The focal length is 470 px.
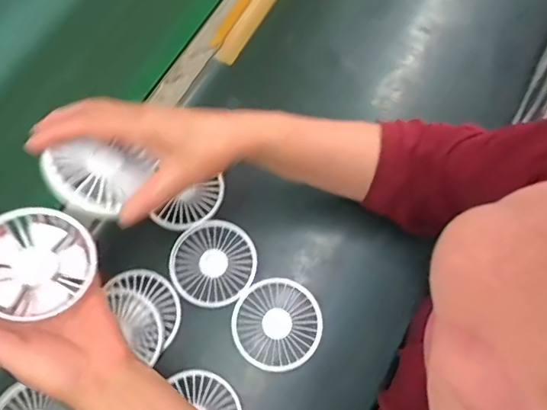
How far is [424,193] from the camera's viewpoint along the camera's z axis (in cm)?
40.6

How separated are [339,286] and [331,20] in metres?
0.327

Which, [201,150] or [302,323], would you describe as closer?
[201,150]

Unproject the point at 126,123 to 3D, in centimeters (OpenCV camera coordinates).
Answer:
(-11.1, -6.1, 35.6)

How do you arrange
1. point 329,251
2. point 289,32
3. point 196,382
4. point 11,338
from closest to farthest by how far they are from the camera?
point 11,338, point 196,382, point 329,251, point 289,32

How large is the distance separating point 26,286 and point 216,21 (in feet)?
1.397

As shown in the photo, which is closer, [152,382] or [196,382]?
[152,382]

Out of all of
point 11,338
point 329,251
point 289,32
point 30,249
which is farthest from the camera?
point 289,32

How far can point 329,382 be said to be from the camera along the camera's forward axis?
1.479ft

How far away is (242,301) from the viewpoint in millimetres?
485

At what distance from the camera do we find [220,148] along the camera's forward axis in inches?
14.86

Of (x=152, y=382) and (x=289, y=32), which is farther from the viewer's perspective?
(x=289, y=32)

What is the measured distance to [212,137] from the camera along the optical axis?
0.375 meters

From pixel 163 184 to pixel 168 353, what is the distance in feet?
0.626

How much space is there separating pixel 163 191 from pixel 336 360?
23.4cm

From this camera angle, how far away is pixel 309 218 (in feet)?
1.706

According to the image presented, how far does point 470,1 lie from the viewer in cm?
63.6

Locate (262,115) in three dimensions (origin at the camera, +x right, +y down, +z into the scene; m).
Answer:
(-0.009, -0.075, 0.396)

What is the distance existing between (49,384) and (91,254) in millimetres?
104

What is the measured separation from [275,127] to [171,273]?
0.662ft

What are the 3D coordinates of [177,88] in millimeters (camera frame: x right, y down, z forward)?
(-114, -137, 559)

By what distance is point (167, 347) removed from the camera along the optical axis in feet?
1.534

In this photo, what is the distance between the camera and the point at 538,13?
65.0 cm
